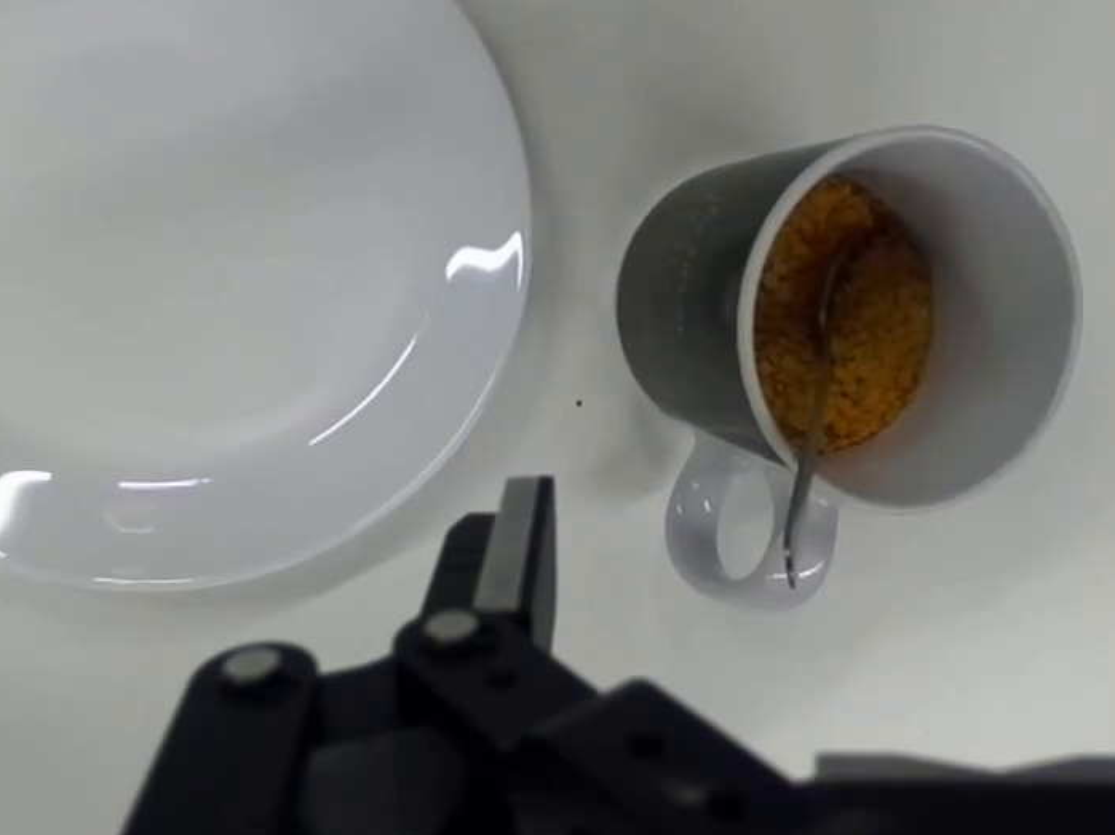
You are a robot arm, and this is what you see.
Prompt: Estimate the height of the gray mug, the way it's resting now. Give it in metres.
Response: 0.093

